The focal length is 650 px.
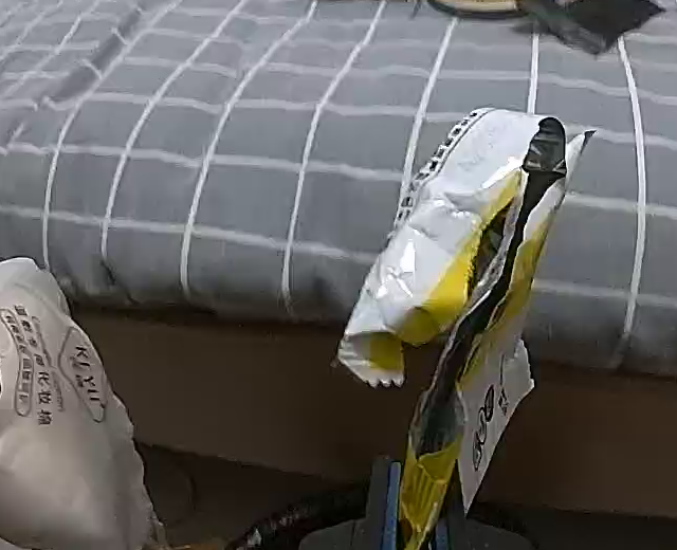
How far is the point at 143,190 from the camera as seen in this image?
308mm

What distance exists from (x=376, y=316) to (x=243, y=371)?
28.6 centimetres

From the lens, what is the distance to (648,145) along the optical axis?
26.0 cm

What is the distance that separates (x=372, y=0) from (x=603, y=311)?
270mm

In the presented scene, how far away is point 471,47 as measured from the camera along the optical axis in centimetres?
33.5

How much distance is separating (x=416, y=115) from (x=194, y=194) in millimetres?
109

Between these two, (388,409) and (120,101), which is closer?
(120,101)

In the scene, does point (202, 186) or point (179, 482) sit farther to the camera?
point (179, 482)

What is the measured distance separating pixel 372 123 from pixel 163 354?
0.20 metres

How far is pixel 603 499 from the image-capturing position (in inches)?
15.54

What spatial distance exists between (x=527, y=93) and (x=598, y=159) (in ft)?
0.17

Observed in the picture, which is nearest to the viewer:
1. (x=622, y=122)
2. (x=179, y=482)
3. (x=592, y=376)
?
(x=622, y=122)

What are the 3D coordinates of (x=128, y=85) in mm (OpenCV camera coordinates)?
(-122, -109, 351)

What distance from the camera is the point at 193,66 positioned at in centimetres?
35.8

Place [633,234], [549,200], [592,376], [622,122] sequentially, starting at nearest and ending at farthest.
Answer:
[549,200] < [633,234] < [622,122] < [592,376]

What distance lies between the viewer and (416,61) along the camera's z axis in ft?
1.08

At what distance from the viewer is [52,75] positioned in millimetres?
390

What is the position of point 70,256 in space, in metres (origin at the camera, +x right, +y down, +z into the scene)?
(-0.142, -0.011, 0.324)

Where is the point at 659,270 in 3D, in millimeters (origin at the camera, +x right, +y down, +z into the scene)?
(130, -3, 242)

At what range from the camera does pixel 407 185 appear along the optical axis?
0.27 meters

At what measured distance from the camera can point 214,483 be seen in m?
0.75

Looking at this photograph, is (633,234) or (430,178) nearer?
(430,178)

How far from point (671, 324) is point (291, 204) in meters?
0.17
